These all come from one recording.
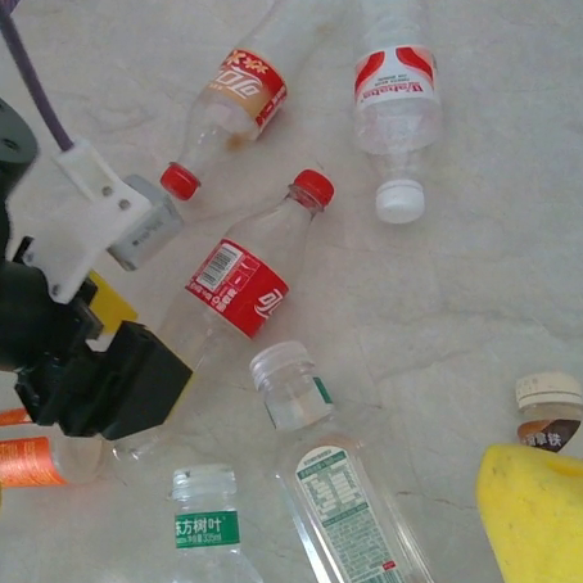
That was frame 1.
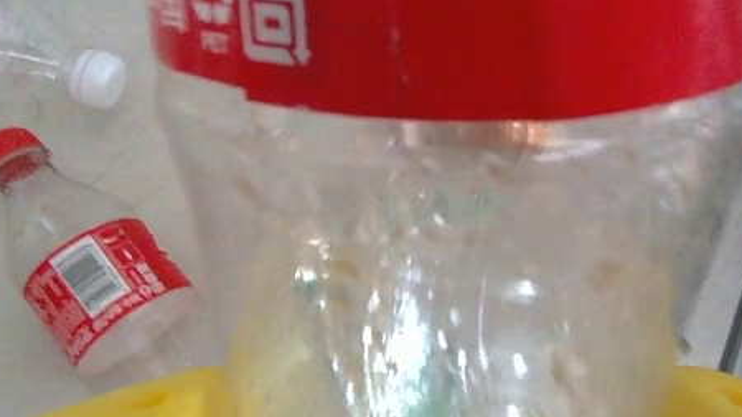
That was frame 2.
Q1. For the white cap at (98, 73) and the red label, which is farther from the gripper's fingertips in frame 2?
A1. white cap

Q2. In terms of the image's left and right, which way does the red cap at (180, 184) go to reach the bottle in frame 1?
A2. right

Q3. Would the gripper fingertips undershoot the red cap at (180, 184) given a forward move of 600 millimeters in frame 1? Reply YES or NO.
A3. NO

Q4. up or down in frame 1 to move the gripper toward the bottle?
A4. up

